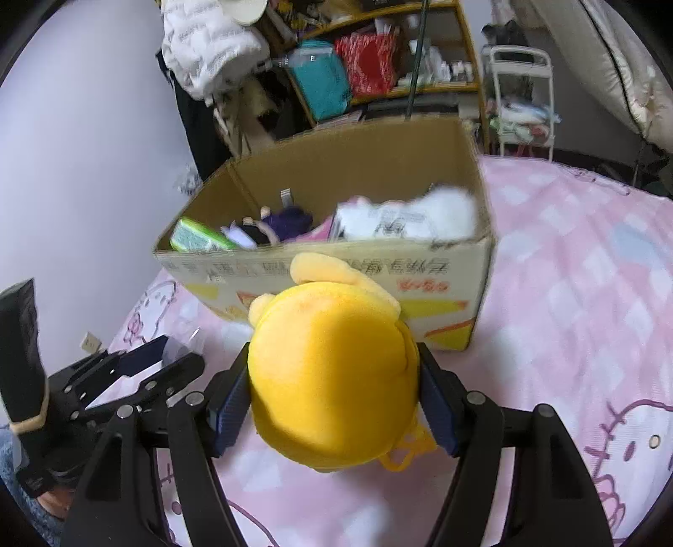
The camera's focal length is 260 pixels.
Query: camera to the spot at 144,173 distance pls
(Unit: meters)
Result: About 0.863 meters from the camera.
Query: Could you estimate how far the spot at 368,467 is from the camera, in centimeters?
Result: Around 13.7 centimeters.
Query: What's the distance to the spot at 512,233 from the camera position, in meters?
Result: Estimated at 0.204 meters.
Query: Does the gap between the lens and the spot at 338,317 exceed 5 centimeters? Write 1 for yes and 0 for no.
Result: 1
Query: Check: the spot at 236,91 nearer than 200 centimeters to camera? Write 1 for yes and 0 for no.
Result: 1
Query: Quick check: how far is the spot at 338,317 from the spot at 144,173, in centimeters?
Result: It's about 125.5 centimeters.
